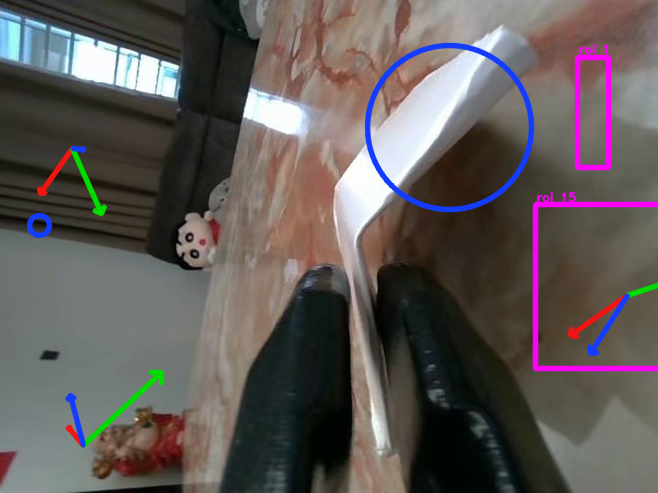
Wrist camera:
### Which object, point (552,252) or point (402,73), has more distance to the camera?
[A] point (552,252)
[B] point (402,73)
B

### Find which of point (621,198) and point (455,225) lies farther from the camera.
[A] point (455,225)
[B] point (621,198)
A

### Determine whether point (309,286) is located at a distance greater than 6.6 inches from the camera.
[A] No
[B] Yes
A

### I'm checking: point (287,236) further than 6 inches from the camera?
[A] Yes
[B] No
A

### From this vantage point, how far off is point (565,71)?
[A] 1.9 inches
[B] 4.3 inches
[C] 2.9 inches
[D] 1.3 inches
B

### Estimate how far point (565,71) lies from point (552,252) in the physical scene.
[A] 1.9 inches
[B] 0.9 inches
A

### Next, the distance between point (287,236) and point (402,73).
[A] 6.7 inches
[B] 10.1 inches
A

